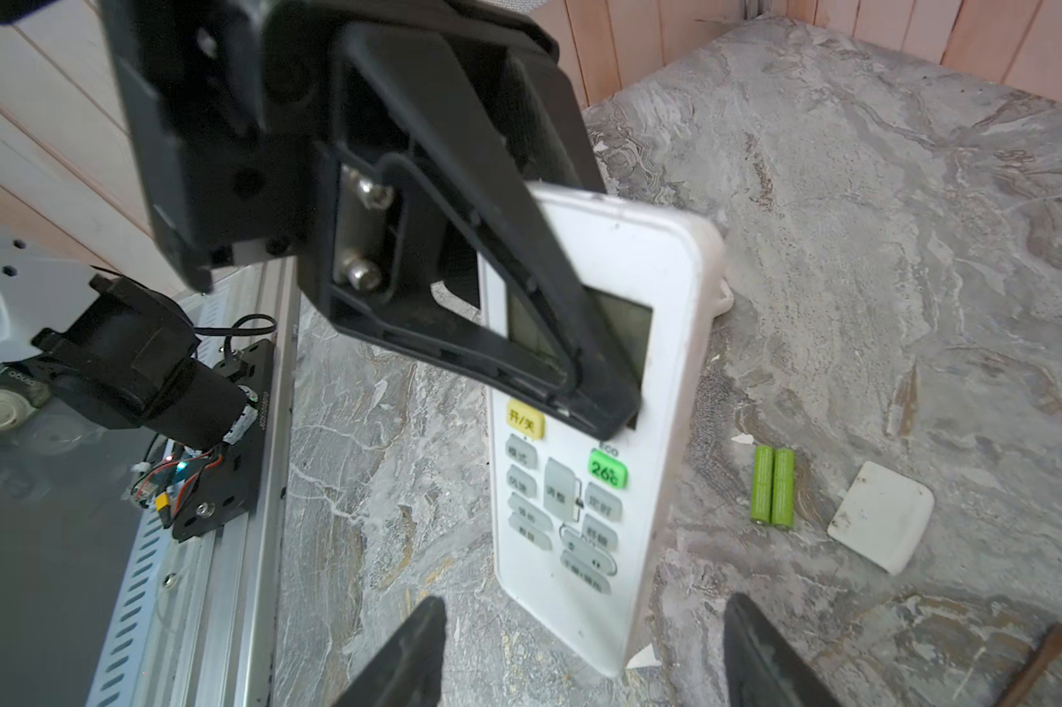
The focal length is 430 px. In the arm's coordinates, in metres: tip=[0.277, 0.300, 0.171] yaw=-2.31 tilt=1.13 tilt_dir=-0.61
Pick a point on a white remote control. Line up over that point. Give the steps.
White remote control: at (580, 492)
Spot straight below the gripper: (604, 637)
Gap right in the picture ≈ 0.002 m
Gap up in the picture ≈ 0.025 m
Picture right, in the arm's axes = (cos(yaw), sin(yaw)) = (cos(-2.31), sin(-2.31)) = (-0.674, -0.739)
Picture up, in the arm's axes = (-sin(yaw), cos(yaw)) = (0.739, -0.674)
Move = gap right * picture right + gap up * picture up = 0.002 * (-0.674, -0.739) + 0.025 * (0.739, -0.674) = (0.017, -0.018) m
Goal = tip + move = (0.277, 0.300) + (0.017, -0.018) = (0.294, 0.282) m
Distance to move = sqrt(0.017^2 + (-0.018)^2) = 0.025 m
Lined up before moving (within 0.02 m)? 0.025 >= 0.02, so no
